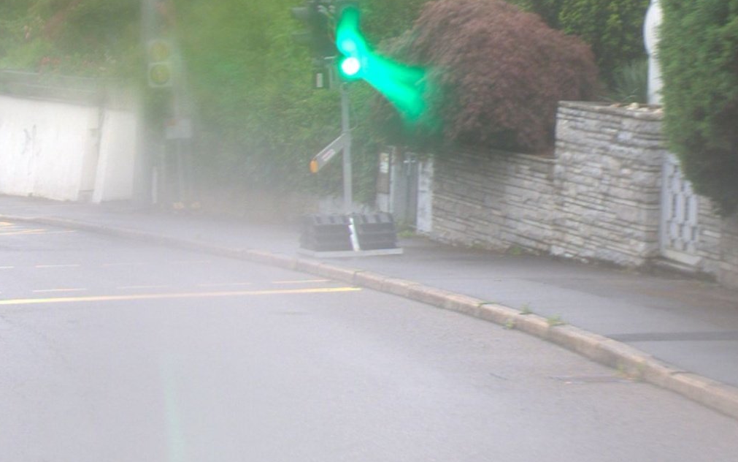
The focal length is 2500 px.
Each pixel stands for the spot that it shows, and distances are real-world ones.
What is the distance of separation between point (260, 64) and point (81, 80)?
13646mm

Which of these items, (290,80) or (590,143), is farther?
(290,80)

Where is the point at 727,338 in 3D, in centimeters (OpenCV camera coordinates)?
(250, 74, 1747)

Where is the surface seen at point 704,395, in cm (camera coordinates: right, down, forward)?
(196, 95, 1461)

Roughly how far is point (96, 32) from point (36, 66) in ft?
10.3

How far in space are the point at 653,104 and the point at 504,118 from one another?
1764mm

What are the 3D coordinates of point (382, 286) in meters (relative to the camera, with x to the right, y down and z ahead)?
(0.14, 0.55, 24.67)

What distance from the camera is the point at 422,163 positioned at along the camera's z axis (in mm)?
33296

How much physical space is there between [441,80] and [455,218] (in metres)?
2.82

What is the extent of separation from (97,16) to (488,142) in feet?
94.8

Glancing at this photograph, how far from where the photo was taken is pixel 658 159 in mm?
24938

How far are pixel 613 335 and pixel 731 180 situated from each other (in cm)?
360

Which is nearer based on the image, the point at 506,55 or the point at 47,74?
the point at 506,55

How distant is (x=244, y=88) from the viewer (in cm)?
3981

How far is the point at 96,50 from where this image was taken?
187 ft

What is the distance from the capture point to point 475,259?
27.4 metres

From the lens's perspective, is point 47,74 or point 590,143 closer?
point 590,143

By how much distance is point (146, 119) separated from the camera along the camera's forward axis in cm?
4766

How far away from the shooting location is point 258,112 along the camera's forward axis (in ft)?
128

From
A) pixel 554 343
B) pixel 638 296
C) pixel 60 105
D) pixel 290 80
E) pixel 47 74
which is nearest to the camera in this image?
pixel 554 343

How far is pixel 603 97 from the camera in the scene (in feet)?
95.4

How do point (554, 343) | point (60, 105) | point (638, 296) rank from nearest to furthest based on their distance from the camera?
point (554, 343), point (638, 296), point (60, 105)

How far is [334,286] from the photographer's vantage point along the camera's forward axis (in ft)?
82.3
